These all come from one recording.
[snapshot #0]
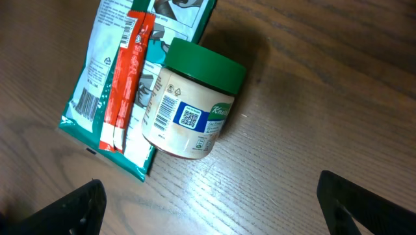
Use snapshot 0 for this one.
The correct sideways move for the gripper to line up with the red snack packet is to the left.
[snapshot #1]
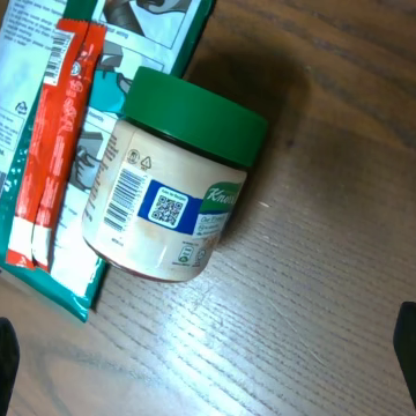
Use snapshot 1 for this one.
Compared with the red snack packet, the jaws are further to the right in the image.
